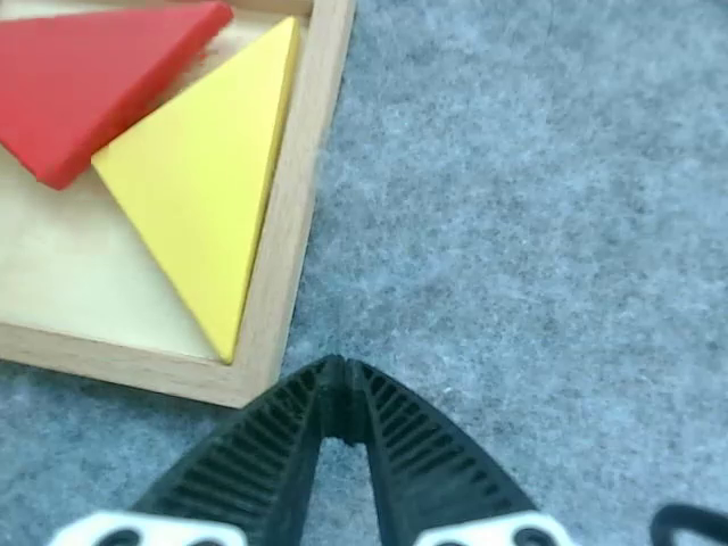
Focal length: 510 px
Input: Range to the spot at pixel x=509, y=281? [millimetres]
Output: That's 137 millimetres.
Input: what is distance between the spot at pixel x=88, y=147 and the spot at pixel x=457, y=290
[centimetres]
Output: They're about 11 centimetres apart.
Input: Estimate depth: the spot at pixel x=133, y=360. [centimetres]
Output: Its depth is about 13 centimetres.
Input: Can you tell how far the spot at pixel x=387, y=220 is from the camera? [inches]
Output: Depth: 6 inches.
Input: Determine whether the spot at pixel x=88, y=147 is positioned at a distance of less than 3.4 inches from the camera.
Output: No
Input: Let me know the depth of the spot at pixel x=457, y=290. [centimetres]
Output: Close to 14 centimetres.
